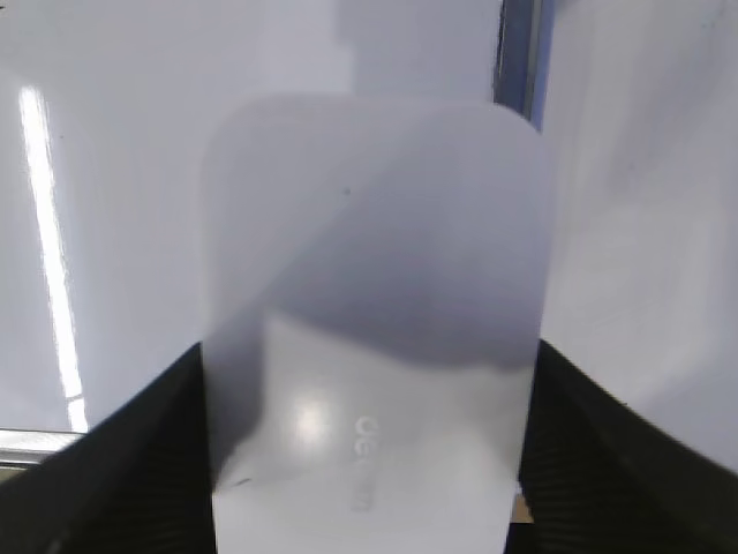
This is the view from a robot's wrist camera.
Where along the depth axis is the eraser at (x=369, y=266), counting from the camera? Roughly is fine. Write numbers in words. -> ten centimetres
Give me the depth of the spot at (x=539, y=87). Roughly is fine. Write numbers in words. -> twenty-one centimetres
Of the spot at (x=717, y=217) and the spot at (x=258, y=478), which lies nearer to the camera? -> the spot at (x=258, y=478)
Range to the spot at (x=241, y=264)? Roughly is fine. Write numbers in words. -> ten centimetres
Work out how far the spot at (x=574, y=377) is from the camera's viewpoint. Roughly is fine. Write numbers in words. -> ten centimetres
